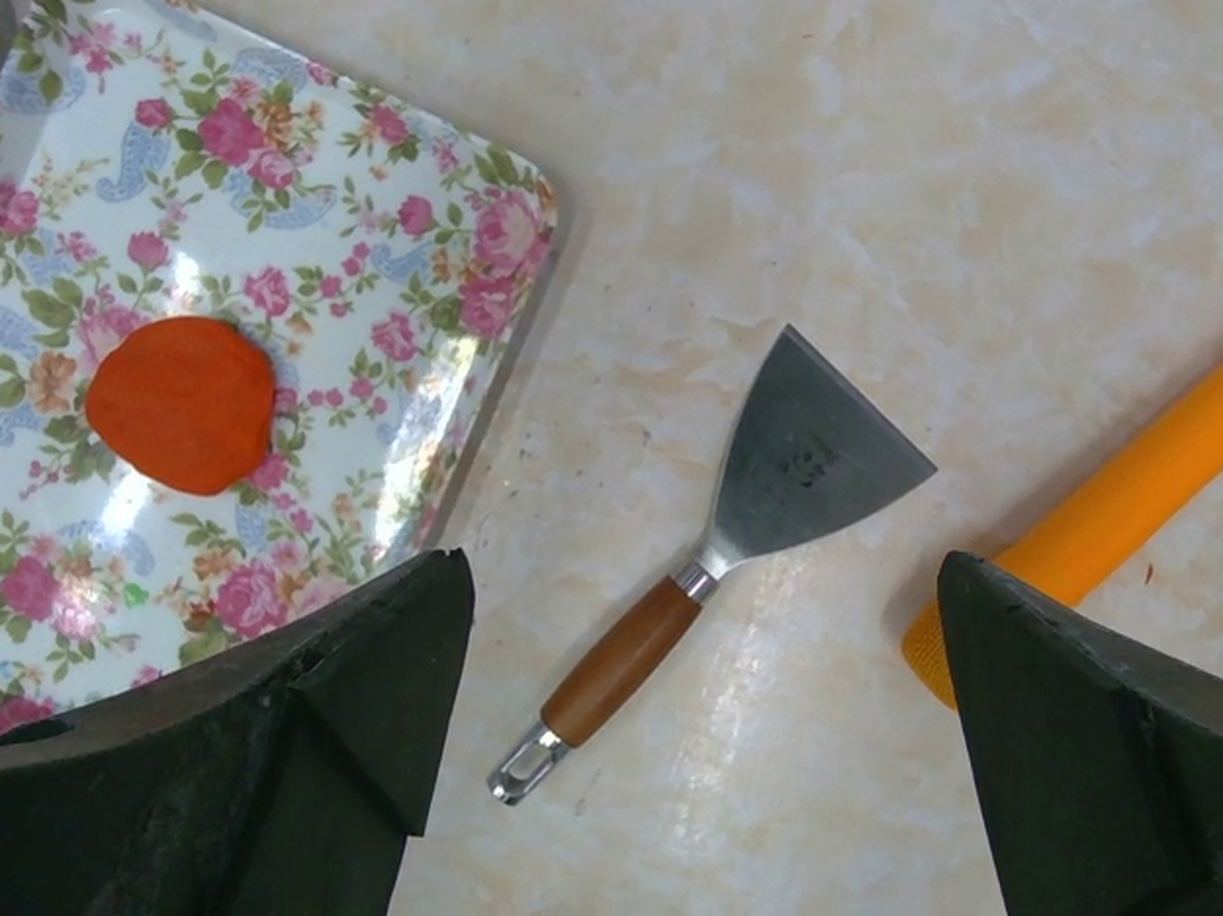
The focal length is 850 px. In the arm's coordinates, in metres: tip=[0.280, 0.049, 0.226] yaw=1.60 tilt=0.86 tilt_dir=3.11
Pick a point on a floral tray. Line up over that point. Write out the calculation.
Floral tray: at (204, 181)
Going straight down, the gripper lands at: (671, 492)
Error right in the picture ~ -0.188 m
Error up in the picture ~ 0.127 m
Picture right, in the arm's axes = (cos(yaw), sin(yaw)) = (cos(1.60), sin(1.60)) = (-0.029, 1.000)
Picture up, in the arm's axes = (-sin(yaw), cos(yaw)) = (-1.000, -0.029)
Move = error right * picture right + error up * picture up = -0.188 * (-0.029, 1.000) + 0.127 * (-1.000, -0.029) = (-0.122, -0.192) m
New position = tip + move = (0.280, 0.049) + (-0.122, -0.192) = (0.158, -0.143) m
Distance to move = sqrt((-0.122)**2 + (-0.192)**2) = 0.227 m
Already lined up (within 0.02 m)? 0.227 >= 0.02, so no
